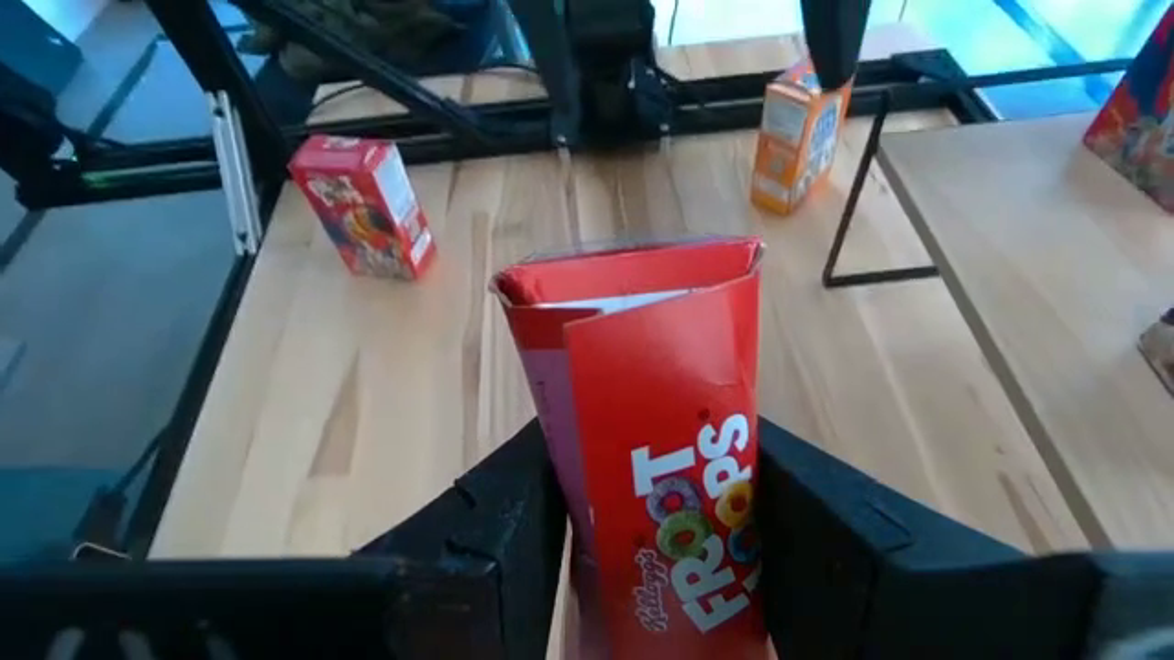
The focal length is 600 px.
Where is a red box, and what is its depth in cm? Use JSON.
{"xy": [349, 171], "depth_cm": 45.4}
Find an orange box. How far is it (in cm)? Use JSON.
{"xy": [804, 110], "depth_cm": 47.1}
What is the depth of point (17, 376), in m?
1.611
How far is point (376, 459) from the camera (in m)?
0.442
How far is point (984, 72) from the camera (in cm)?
63.8
